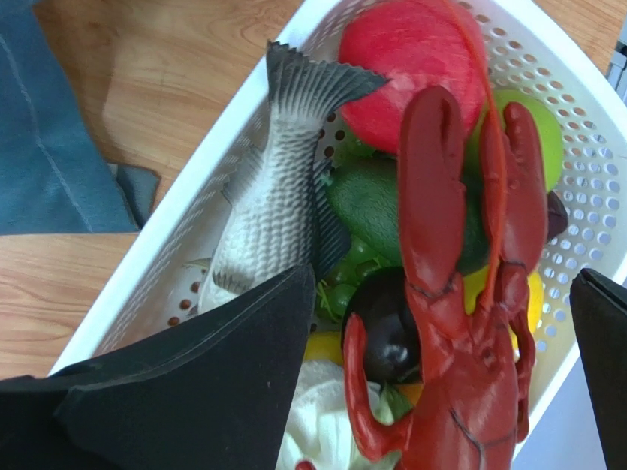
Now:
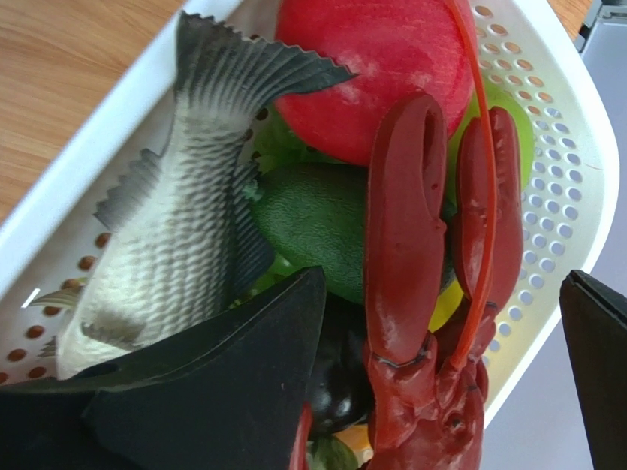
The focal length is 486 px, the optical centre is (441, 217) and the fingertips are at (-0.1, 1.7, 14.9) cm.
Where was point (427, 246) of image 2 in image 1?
[446, 198]
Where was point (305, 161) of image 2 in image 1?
[368, 158]
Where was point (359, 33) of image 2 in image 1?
[392, 51]
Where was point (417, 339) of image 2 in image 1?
[443, 273]
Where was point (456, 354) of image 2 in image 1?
[485, 297]
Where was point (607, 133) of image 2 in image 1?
out of view
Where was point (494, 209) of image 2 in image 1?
[513, 180]
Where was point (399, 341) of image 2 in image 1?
[429, 272]
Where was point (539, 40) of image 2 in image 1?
[547, 49]
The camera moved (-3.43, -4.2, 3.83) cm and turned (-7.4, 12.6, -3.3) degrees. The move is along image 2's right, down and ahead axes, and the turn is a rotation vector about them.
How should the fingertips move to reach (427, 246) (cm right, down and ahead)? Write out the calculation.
Same point in image 1: (446, 198)
Lens distortion: small
Without the rotation = (446, 198) rotated by (7.4, -12.6, 3.3) degrees = (340, 130)
Parallax in y = 130 − 246 = -116 px
Pixels from centre = 130 − 217 = -87 px
Depth = (focal length × move down − pixels from centre × move ahead) / parallax = (486 × (-4.2) − (-87) × 3.83) / (-116) = (-2041.2 − (-333.21)) / (-116) = -1707.99 / (-116) = 14.7 cm
Right of the camera = (x − centre x) × depth / focal length = (427 − 441) × 14.7 / 486 = -0.4 cm
Down from the camera = (y − centre y) × depth / focal length = (246 − 217) × 14.7 / 486 = 0.9 cm
From the fingertips = (right, down, depth) − fingertips = (-0.4, 0.9, 14.7) − (-0.1, 1.7, 14.9) = (-0.3, -0.8, -0.2) cm
Is that point where the fingertips would close? yes
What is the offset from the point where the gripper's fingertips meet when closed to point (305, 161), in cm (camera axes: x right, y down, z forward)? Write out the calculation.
Same point in image 1: (368, 158)
Lens distortion: small
Without the rotation = (368, 158) rotated by (7.4, -12.6, 3.3) degrees = (255, 79)
Parallax in y = 79 − 161 = -82 px
Pixels from centre = 79 − 217 = -138 px
Depth = (focal length × move down − pixels from centre × move ahead) / parallax = (486 × (-4.2) − (-138) × 3.83) / (-82) = (-2041.2 − (-528.54)) / (-82) = -1512.66 / (-82) = 18.4 cm
Right of the camera = (x − centre x) × depth / focal length = (305 − 441) × 18.4 / 486 = -5.1 cm
Down from the camera = (y − centre y) × depth / focal length = (161 − 217) × 18.4 / 486 = -2.1 cm
From the fingertips = (right, down, depth) − fingertips = (-5.1, -2.1, 18.4) − (-0.1, 1.7, 14.9) = (-5.0, -3.8, 3.5) cm
Is that point where the fingertips would close? no
